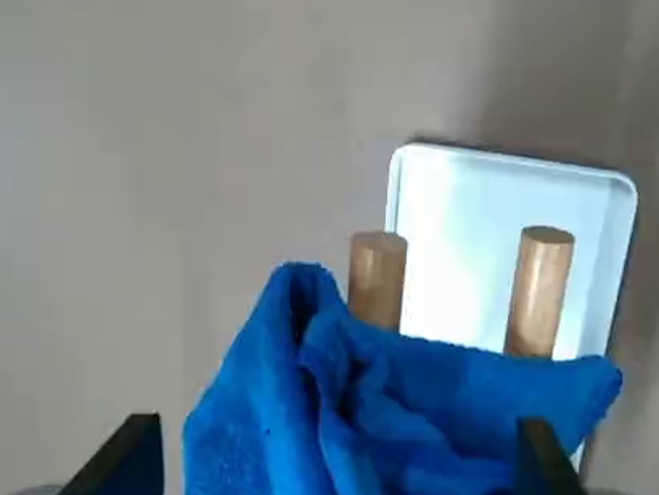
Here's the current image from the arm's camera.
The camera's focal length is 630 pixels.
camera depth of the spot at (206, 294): 35.8 cm.
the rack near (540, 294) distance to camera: 17.1 cm.
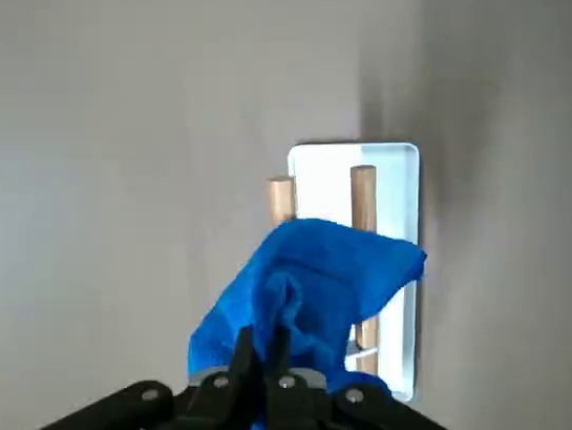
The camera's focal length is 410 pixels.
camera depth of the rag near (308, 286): 17.4 cm.
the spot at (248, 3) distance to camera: 31.7 cm.
